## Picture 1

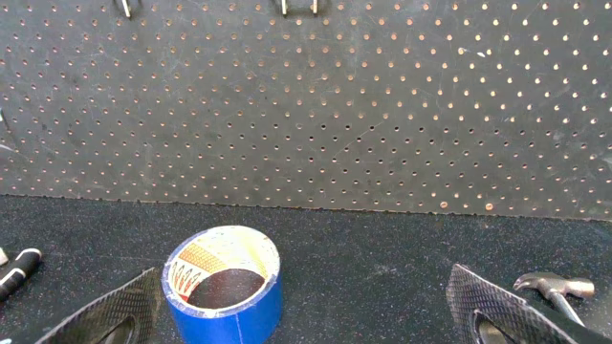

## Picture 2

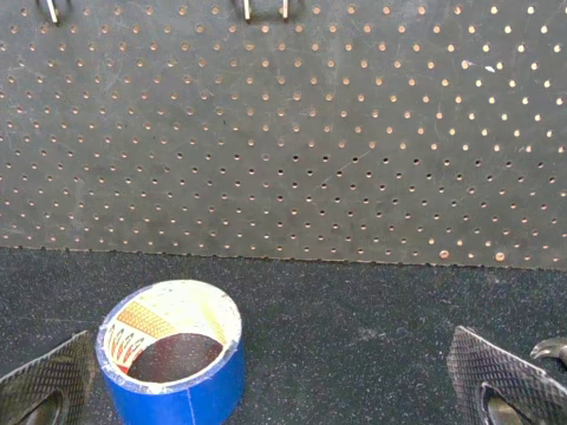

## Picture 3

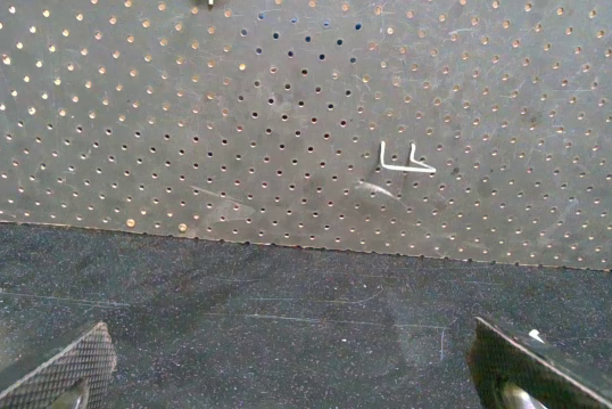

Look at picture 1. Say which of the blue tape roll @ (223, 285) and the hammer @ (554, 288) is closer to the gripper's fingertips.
blue tape roll
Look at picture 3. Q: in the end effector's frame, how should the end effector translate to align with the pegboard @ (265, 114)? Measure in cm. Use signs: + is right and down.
-3.0, -0.1
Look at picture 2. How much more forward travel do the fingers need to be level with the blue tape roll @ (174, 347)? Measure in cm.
13.5
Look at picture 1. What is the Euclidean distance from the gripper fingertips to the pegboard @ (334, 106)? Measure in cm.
24.5
